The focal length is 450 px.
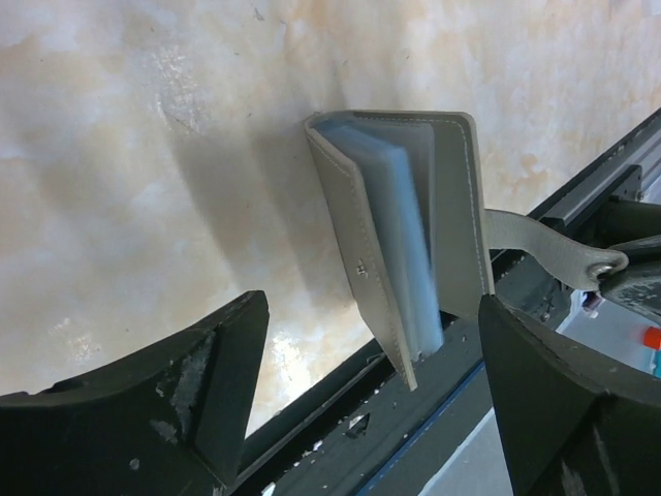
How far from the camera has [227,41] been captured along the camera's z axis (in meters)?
0.172

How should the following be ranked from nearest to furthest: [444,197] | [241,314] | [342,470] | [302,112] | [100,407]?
1. [100,407]
2. [241,314]
3. [444,197]
4. [302,112]
5. [342,470]

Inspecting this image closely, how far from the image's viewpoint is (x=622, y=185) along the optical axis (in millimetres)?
453

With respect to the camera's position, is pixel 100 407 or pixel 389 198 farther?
pixel 389 198

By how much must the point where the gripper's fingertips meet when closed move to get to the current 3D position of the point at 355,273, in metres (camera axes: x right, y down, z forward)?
(-0.001, -0.008, 0.061)

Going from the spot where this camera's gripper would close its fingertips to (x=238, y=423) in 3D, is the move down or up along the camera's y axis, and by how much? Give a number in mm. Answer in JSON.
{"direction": "down", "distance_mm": 28}

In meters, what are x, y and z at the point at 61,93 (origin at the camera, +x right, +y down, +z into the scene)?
(-0.083, -0.048, 0.145)

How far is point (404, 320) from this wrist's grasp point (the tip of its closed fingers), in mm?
35

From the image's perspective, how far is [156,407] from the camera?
78 mm

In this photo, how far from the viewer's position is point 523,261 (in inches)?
14.22

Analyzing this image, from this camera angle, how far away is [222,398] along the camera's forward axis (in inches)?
4.31

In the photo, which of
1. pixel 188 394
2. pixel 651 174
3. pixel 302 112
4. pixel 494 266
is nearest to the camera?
pixel 188 394

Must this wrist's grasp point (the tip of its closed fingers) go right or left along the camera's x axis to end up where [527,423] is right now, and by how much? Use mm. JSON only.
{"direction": "right", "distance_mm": 32}

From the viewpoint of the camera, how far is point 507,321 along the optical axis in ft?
0.374

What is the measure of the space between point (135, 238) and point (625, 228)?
43.1 centimetres

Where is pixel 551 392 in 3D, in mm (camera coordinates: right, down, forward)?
(44, 29, 85)

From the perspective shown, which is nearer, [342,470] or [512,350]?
[512,350]

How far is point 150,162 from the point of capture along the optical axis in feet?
0.544

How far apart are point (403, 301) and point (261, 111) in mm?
97

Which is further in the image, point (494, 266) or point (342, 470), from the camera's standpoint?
point (494, 266)

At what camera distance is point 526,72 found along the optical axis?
0.997ft

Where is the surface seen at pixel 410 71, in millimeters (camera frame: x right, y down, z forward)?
(43, -94, 235)

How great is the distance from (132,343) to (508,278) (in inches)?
11.12

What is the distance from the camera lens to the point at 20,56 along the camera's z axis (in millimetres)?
137

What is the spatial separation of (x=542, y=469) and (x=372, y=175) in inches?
4.04

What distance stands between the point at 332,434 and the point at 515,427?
0.173m

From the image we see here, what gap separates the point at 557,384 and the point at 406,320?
0.320 ft
